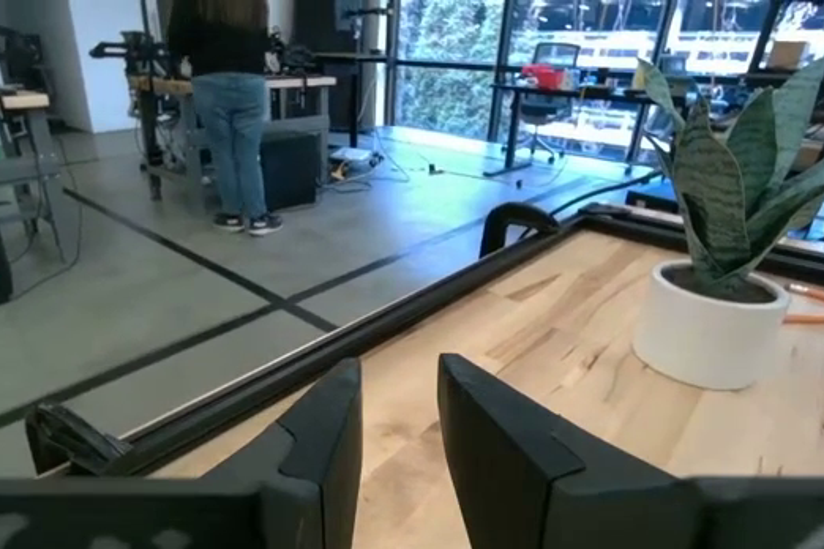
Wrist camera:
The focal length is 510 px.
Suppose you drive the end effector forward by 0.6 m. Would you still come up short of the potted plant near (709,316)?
nope
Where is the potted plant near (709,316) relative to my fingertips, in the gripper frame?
right: 263 mm / down: 96 mm / forward: 262 mm
